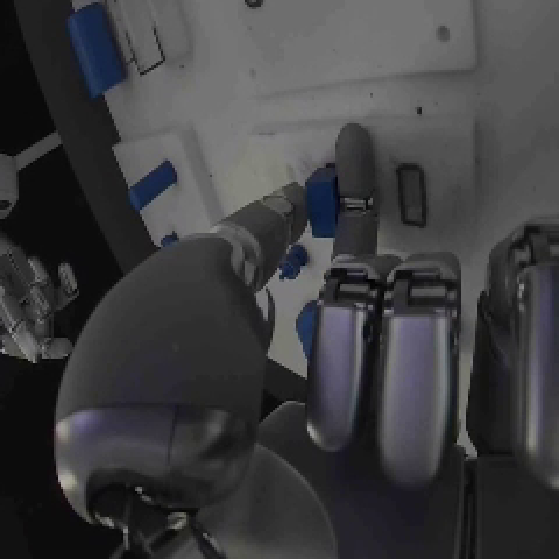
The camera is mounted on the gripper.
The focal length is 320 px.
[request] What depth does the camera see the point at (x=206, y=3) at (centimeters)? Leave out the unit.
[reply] 14.2
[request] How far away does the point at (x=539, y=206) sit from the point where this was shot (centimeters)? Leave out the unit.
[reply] 9.3
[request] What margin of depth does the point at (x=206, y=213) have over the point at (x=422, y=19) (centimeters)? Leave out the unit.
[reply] 16.3
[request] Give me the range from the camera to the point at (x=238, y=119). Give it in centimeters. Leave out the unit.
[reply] 17.8
